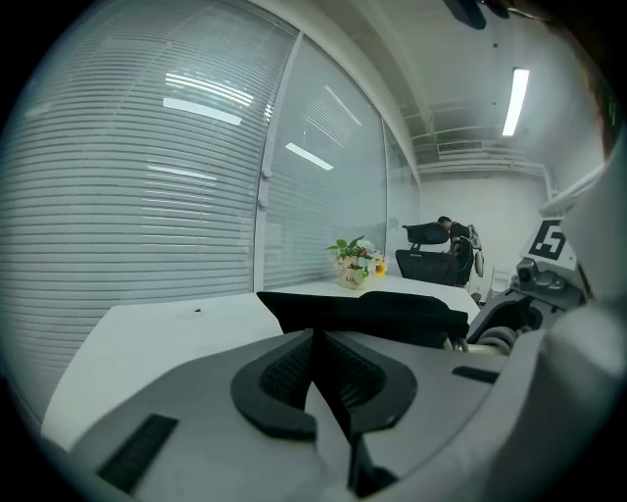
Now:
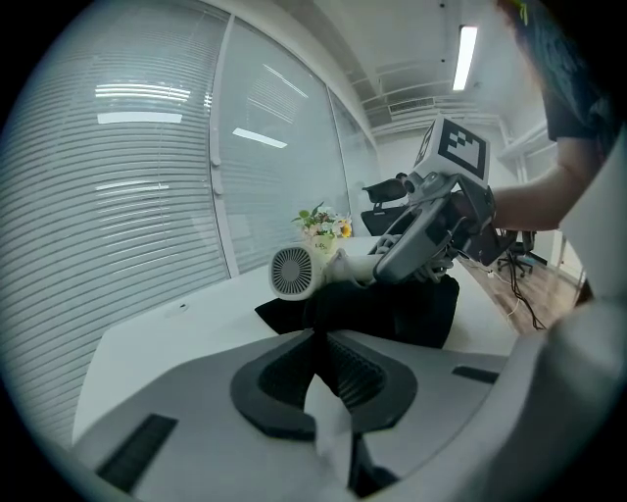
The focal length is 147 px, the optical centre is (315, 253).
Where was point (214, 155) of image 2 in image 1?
[266, 166]
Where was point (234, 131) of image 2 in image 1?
[287, 145]
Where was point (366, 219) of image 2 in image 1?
[400, 257]
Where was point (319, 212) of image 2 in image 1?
[358, 245]
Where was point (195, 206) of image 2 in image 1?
[236, 212]
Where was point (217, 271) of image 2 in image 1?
[243, 280]
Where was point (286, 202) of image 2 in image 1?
[325, 226]
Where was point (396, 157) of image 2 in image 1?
[439, 198]
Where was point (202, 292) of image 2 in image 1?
[221, 299]
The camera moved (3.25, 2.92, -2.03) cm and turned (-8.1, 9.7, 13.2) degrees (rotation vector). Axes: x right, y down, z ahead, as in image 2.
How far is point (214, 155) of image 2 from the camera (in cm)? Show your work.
Same point in image 1: (266, 166)
Lens distortion: too large to triangulate
Estimated depth ≈ 36.9 cm
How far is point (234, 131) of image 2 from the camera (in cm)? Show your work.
Same point in image 1: (287, 145)
Lens distortion: too large to triangulate
Estimated depth ≈ 42.3 cm
